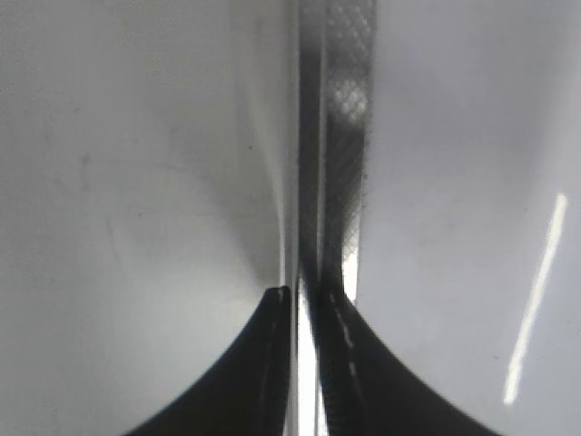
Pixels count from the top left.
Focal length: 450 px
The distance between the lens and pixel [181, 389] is 5.6 inches.
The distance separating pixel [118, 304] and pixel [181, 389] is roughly 1.4 inches.
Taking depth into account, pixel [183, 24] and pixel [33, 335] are 3.9 inches apart.
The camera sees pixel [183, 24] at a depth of 3.9 inches.
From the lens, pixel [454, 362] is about 5.5 inches away.
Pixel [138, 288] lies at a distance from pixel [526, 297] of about 4.4 inches.
